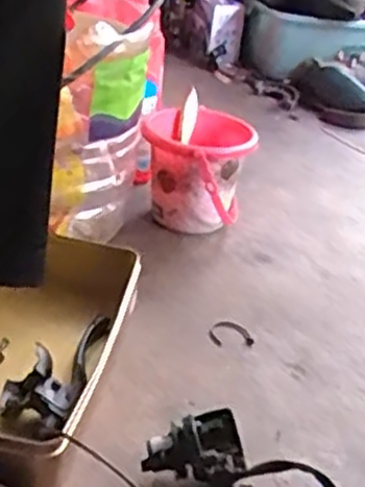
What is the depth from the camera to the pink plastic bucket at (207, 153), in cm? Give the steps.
Edge pixels: (194, 89), (194, 234)
Real span parallel to the image plane ≈ 19.6 cm
Apparent span = 234 − 89 = 145 px
Focal length ≈ 770 px
Depth = focal length × real span ÷ apparent span = 770 × 19.6 ÷ 145 = 104.1 cm
